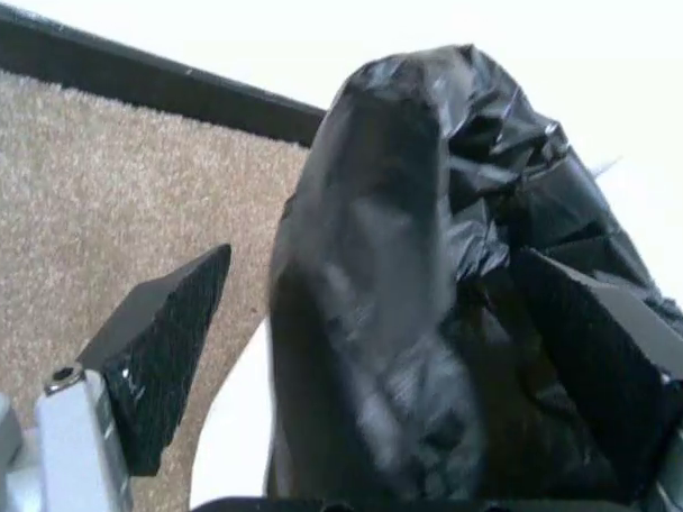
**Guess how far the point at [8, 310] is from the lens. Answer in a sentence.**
The point at [8, 310] has a depth from the camera of 26.7 centimetres.

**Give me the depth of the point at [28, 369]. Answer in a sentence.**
From the lens, the point at [28, 369] is about 26.2 centimetres away.

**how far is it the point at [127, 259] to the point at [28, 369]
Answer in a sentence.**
The vector from the point at [127, 259] to the point at [28, 369] has a length of 9.4 centimetres.

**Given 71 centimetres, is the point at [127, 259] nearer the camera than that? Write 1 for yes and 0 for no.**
1

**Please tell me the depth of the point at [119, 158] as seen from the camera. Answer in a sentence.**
The depth of the point at [119, 158] is 35.7 centimetres.

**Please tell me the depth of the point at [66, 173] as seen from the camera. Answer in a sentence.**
From where the picture was taken, the point at [66, 173] is about 32.4 centimetres away.

